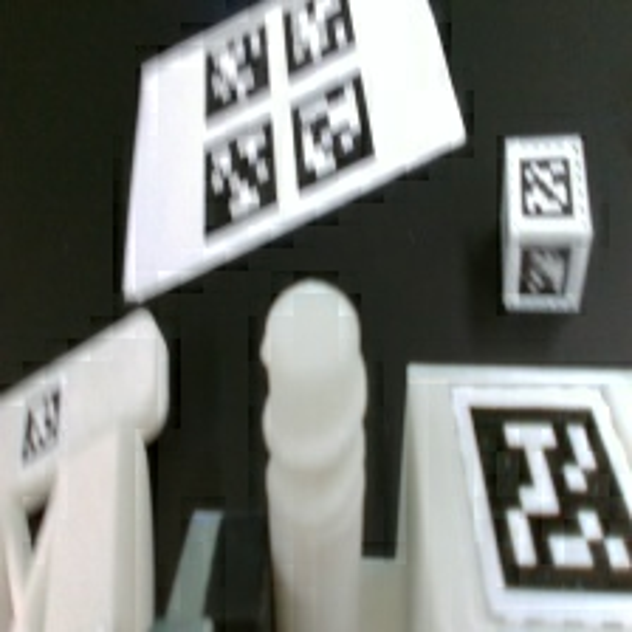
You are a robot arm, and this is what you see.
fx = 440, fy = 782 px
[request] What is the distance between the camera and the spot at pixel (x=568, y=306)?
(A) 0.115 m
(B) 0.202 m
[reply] B
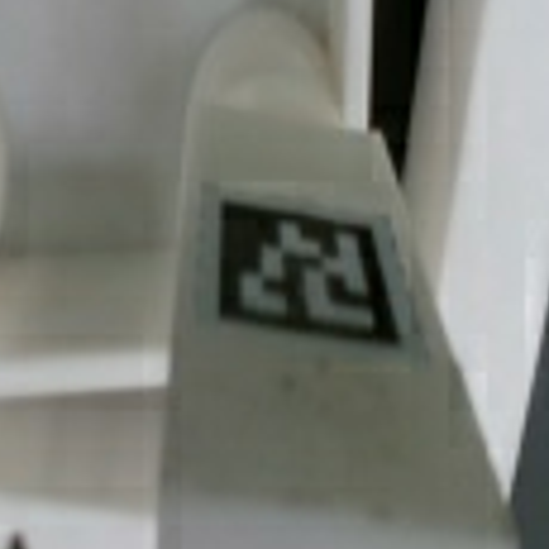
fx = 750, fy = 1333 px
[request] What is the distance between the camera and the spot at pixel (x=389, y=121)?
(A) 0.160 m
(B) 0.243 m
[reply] A
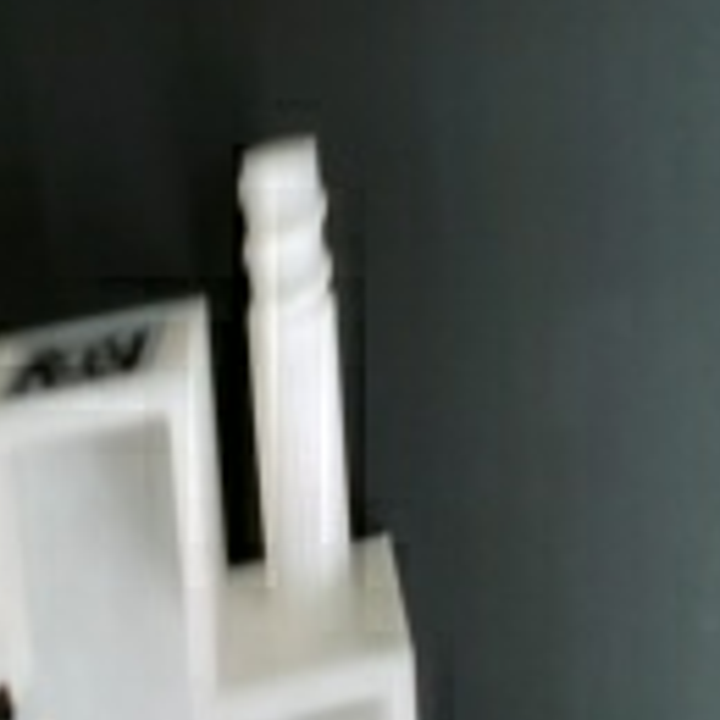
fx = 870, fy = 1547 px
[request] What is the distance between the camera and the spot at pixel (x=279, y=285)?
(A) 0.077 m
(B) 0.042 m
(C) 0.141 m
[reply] C
